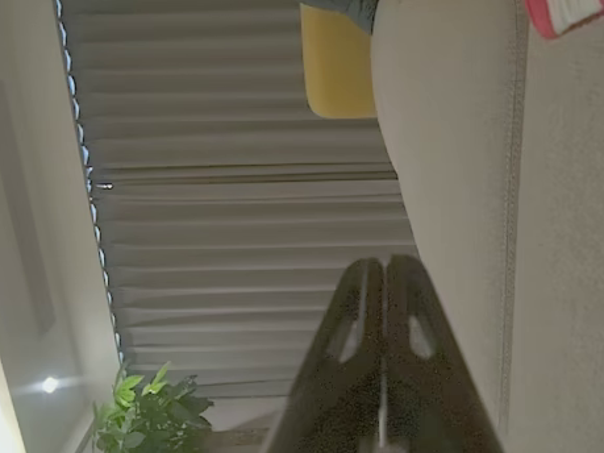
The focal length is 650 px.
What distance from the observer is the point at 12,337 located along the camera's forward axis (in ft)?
12.766

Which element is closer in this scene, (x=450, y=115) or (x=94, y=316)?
(x=450, y=115)

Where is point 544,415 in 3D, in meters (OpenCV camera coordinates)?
(0.140, 0.109, 0.361)

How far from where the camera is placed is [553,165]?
324 mm

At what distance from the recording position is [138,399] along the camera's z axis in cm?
388.4

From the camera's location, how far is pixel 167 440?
12.382 feet

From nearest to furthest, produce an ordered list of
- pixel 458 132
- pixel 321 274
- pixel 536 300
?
1. pixel 536 300
2. pixel 458 132
3. pixel 321 274

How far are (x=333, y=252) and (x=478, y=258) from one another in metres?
3.434

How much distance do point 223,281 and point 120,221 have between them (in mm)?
738

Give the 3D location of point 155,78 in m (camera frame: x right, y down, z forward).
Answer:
(-0.849, -0.873, 3.946)

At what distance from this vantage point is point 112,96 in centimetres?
400.1

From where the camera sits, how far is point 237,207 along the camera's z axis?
4144 mm

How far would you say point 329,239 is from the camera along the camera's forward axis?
4162 millimetres

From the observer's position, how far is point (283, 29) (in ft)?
12.421

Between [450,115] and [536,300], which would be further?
[450,115]

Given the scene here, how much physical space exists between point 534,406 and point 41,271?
4.258 metres

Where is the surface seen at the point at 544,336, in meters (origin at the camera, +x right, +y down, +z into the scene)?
(0.137, 0.062, 0.355)

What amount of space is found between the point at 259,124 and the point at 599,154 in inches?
148.97

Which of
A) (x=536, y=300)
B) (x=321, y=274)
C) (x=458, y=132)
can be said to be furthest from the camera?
(x=321, y=274)

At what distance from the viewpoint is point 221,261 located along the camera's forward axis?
4.270 meters

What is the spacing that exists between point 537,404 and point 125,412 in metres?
3.788

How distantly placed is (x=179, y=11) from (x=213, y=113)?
0.606 m
